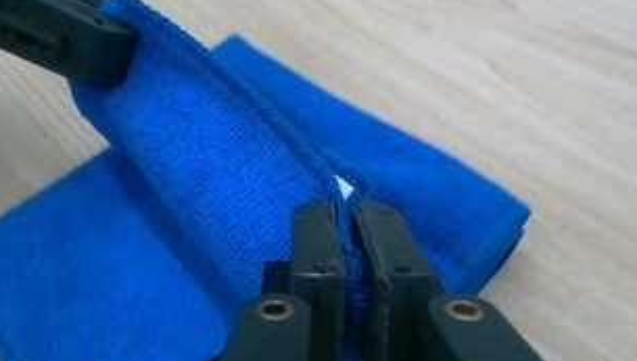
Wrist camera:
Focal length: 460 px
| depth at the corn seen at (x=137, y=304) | Not in this picture. |
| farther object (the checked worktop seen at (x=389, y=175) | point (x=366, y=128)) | Not in this picture. |
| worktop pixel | (x=594, y=84) |
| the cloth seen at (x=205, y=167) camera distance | 11.2 cm. |
